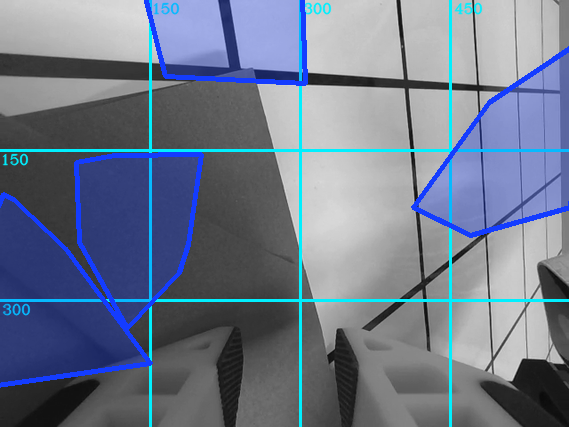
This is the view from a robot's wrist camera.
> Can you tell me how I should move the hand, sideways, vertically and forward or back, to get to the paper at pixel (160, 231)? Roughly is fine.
left: 3 cm / up: 3 cm / forward: 0 cm
